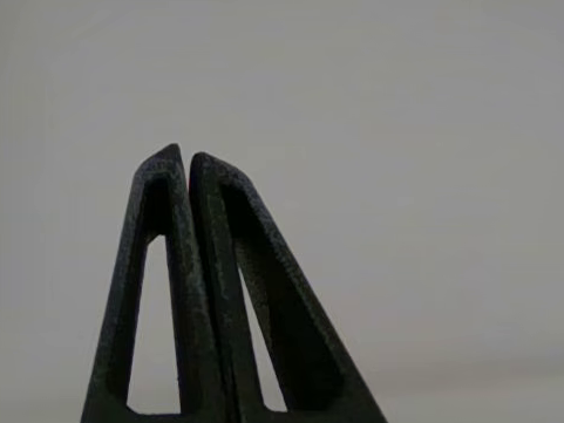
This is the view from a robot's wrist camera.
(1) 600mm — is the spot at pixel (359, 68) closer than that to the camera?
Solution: yes
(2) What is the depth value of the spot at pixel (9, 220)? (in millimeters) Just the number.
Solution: 229
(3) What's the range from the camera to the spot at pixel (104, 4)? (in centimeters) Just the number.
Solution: 29.9
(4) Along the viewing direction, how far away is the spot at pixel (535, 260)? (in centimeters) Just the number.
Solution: 24.3
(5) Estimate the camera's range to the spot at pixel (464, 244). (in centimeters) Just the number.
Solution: 24.4
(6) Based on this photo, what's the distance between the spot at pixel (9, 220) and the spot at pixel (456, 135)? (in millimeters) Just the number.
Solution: 153
